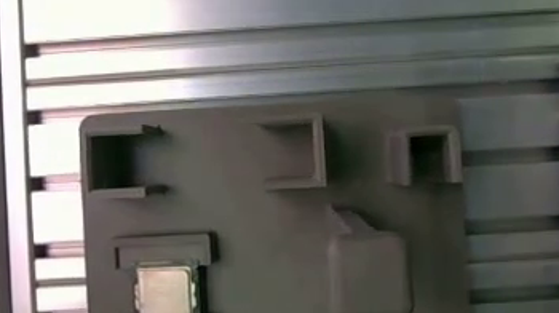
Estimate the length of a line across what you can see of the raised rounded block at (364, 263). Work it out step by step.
Real span ≈ 2.8 cm
Endpoints: (327, 265), (407, 262)
Span in the image = sqrt((407 - 327)^2 + (265 - 262)^2) = 80 px
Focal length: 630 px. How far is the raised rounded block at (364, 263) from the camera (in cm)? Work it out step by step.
Distance = focal length * real span / span in the image = 630 * 2.8 / 80 = 22.1 cm
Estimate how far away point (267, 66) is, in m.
0.373
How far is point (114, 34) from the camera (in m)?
0.376
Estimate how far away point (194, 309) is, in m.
0.350
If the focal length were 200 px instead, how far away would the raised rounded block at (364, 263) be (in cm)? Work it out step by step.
Distance = focal length * real span / span in the image = 200 * 2.8 / 80 = 7.0 cm
